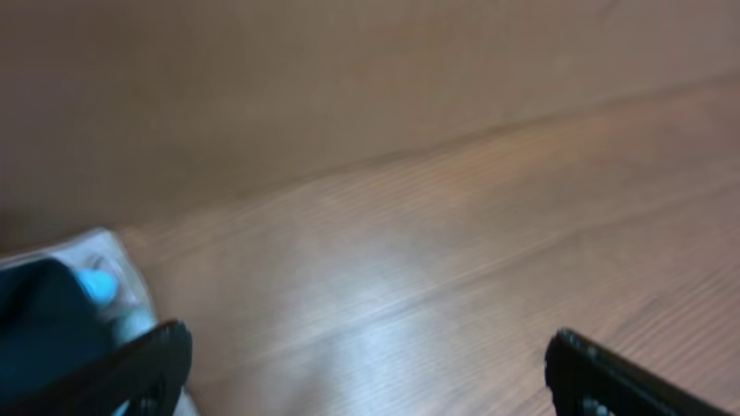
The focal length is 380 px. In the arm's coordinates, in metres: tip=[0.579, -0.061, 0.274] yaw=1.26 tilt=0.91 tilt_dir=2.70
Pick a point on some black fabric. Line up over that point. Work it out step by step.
Black fabric: at (54, 335)
Going straight down, the gripper lands at: (317, 374)
Gap right in the picture: about -0.157 m
Gap up in the picture: about 0.015 m
Picture right, in the arm's axes = (cos(yaw), sin(yaw)) = (cos(1.26), sin(1.26)) = (0.306, 0.952)
Picture up, in the arm's axes = (-sin(yaw), cos(yaw)) = (-0.952, 0.306)
Move = gap right * picture right + gap up * picture up = -0.157 * (0.306, 0.952) + 0.015 * (-0.952, 0.306) = (-0.062, -0.145) m
Goal = tip + move = (0.579, -0.061) + (-0.062, -0.145) = (0.517, -0.206) m
Distance to move = sqrt((-0.062)^2 + (-0.145)^2) = 0.158 m
Lined up to begin with (within 0.02 m)? 0.158 >= 0.02, so no
